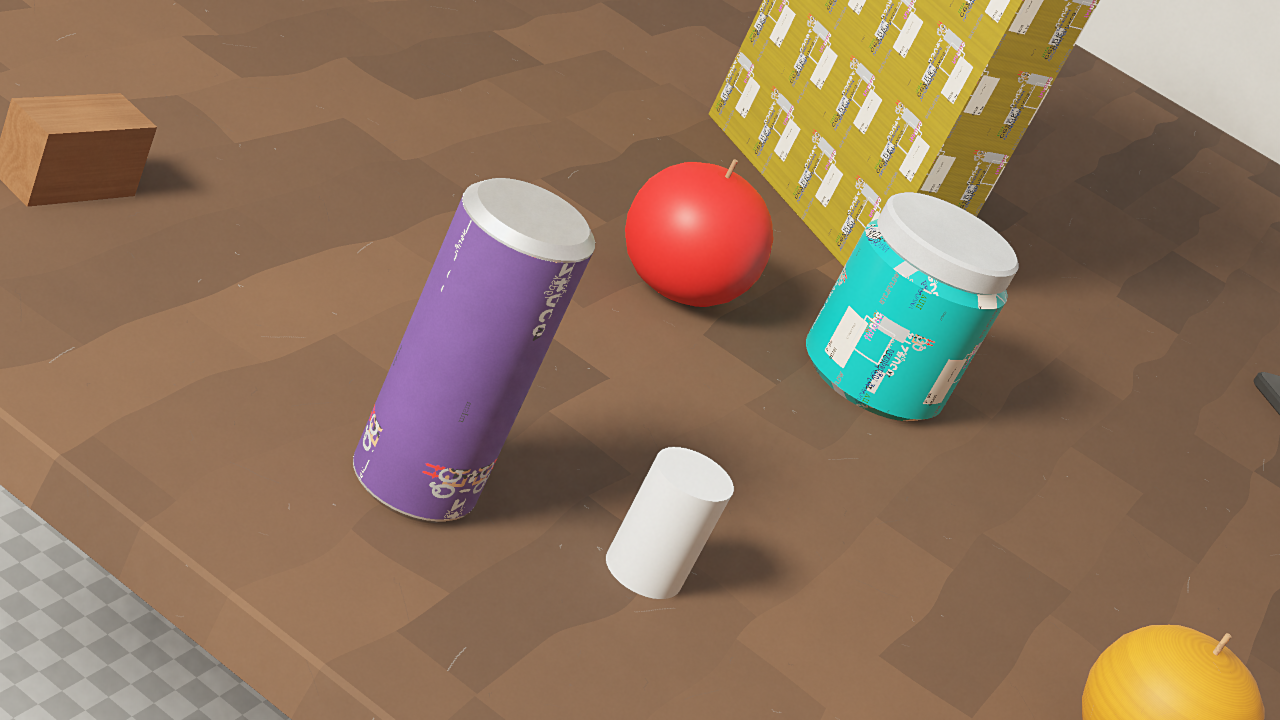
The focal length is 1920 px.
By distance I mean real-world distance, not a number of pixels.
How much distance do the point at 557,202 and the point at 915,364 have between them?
0.309 metres

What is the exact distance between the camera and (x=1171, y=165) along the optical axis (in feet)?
5.289

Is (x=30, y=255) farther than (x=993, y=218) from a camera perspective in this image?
No

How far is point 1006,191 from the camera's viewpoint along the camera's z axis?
1.383m

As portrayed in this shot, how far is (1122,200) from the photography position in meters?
1.477

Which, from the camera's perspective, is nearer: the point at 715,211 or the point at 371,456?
the point at 371,456

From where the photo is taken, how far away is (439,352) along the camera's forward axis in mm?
720

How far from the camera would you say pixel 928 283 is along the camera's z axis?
96.2 cm

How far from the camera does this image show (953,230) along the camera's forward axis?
98.7 cm

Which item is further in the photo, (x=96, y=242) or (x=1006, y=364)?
(x=1006, y=364)

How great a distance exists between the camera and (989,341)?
1143mm

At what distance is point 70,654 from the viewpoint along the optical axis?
1.557 m

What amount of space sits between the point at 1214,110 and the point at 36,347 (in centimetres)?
130.1

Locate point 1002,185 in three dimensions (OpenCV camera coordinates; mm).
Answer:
(263, -127, 1390)

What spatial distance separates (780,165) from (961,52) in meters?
0.162

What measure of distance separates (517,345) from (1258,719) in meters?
0.342

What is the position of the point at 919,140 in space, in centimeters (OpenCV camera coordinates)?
(16.0, -12.6, 109.9)
